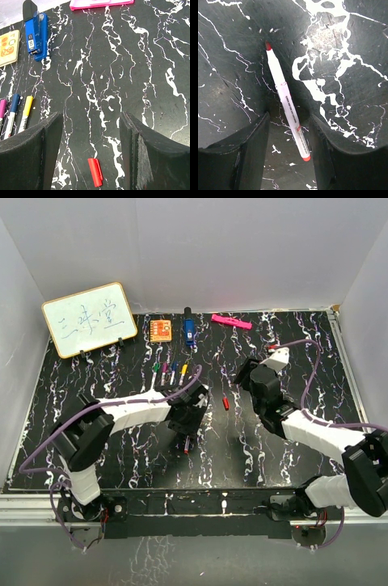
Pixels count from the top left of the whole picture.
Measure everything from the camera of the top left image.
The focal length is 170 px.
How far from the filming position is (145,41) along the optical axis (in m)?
0.33

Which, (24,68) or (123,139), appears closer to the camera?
(123,139)

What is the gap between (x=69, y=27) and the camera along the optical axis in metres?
0.42

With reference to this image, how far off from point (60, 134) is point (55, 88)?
0.787 feet

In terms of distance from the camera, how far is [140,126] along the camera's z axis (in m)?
0.10

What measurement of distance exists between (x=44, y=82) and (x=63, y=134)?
0.13 meters

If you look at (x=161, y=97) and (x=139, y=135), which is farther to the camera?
(x=161, y=97)

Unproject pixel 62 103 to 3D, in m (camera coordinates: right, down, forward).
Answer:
(-0.062, 0.016, 0.344)

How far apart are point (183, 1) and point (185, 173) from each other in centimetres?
38.2

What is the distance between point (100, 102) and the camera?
1.033 feet

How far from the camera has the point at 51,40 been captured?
0.43 meters

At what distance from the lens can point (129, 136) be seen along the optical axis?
4.18 inches

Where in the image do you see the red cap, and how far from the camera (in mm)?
[95, 172], 262 mm

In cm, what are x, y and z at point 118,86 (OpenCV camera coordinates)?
(4.2, -1.5, 31.4)

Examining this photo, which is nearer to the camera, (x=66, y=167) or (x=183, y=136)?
(x=183, y=136)

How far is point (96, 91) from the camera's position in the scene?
32.7cm

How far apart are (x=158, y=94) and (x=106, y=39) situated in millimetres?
164

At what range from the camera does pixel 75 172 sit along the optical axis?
0.929 feet
